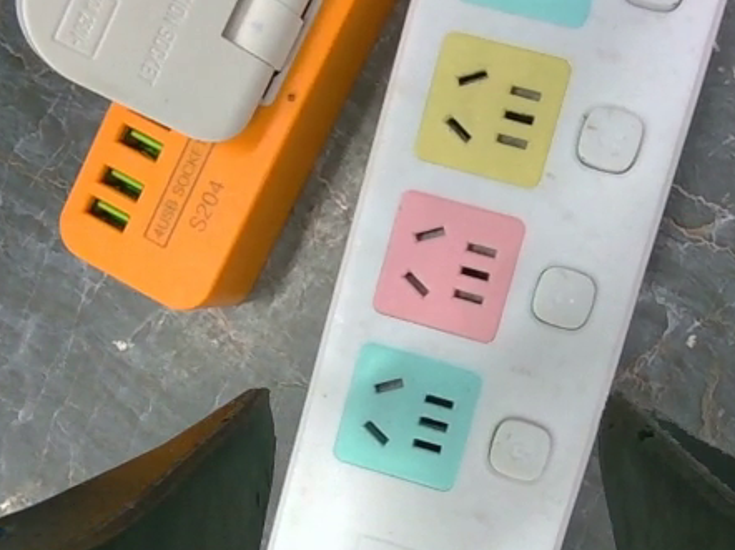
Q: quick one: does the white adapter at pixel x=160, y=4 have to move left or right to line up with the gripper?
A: right
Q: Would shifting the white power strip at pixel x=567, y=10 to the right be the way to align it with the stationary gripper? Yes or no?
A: no
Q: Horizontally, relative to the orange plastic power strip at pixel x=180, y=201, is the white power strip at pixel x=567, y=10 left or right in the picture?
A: right
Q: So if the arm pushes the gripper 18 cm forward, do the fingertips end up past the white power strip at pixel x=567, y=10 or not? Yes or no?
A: yes
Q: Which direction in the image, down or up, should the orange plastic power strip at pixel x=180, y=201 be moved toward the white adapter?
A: up
